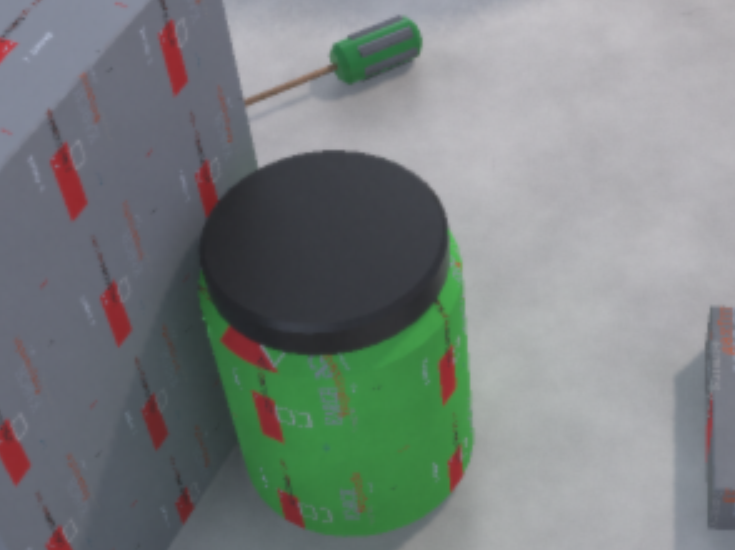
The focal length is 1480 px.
Report the depth value at the screwdriver at (363, 56).
A) 118 cm
B) 199 cm
C) 70 cm
D) 336 cm
C) 70 cm
farther from camera: the surface at (171, 503) or the surface at (703, 101)?
A) the surface at (171, 503)
B) the surface at (703, 101)
B) the surface at (703, 101)
From this vantage point, how far off is the surface at (96, 408)?
A) 83 cm
B) 47 cm
B) 47 cm
Tell me whether the surface at (3, 423) is closer to the camera than the surface at (203, 396).
A) No
B) Yes
B) Yes
